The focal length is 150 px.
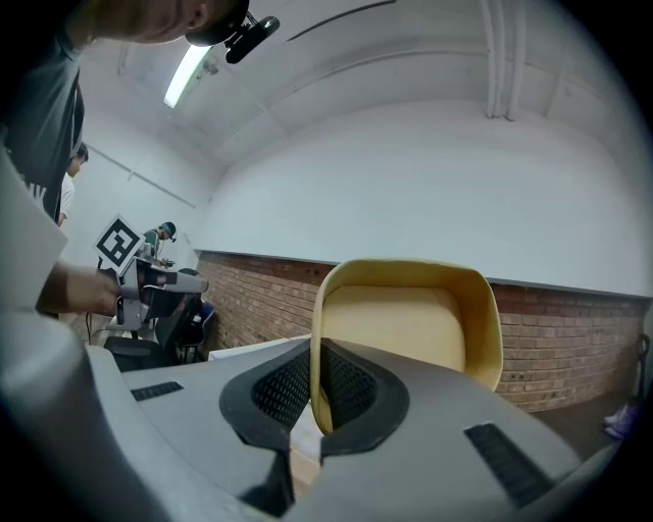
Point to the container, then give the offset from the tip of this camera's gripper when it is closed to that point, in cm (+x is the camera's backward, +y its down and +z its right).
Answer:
[408, 327], offset (-2.7, 1.4, 9.0)

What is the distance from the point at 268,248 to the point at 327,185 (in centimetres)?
66.7

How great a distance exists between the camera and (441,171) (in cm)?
72.9

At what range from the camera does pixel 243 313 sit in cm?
131.1

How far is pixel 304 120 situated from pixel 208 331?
8.902 ft

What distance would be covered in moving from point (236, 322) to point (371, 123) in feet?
7.549

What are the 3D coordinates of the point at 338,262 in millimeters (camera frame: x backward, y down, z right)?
(-867, 16, 81)

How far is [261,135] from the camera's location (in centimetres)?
180.9

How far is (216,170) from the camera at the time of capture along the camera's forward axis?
2.496 meters

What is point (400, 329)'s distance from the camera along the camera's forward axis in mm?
133

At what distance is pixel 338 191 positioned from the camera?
1.036m

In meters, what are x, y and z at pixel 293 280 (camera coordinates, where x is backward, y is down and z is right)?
(-1.155, 0.162, -0.232)

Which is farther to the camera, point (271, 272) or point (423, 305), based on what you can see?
point (271, 272)

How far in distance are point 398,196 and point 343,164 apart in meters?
0.557

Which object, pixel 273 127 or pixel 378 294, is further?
pixel 273 127

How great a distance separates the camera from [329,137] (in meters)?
1.343

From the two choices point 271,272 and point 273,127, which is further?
point 273,127

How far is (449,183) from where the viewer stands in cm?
68.9
